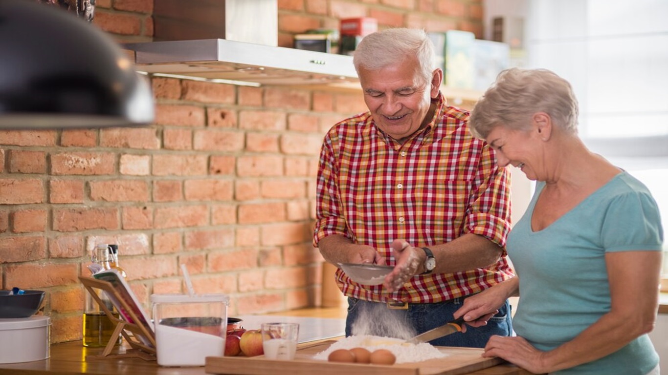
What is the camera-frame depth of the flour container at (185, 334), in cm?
377.4
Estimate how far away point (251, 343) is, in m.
3.83
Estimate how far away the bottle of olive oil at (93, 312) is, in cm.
430.0
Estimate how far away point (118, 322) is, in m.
3.95
